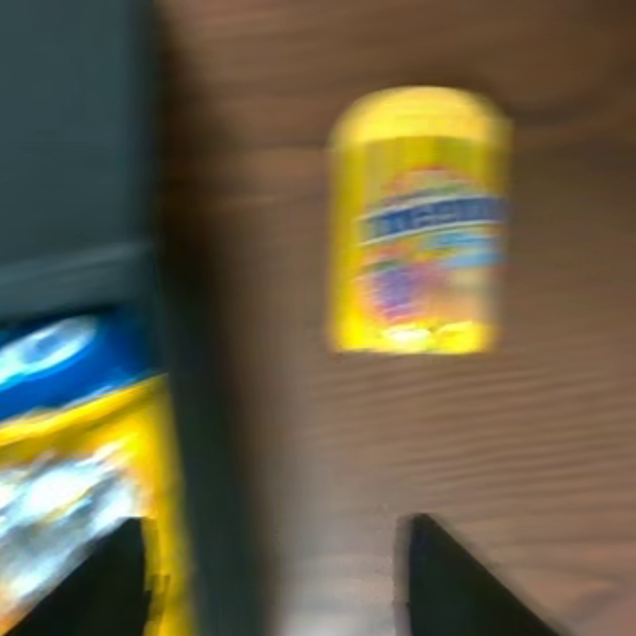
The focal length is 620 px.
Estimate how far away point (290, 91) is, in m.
0.271
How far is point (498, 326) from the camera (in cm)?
25.5
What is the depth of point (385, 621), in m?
0.254
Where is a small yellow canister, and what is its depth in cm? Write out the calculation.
Pixel: (417, 218)
Endpoints: (415, 352), (421, 87)
Size in the image = sqrt((421 - 415)**2 + (352 - 87)**2) = 265 px
Real size ~ 9.1 cm
Depth = focal length * real size / size in the image = 620 * 9.1 / 265 = 21.3 cm
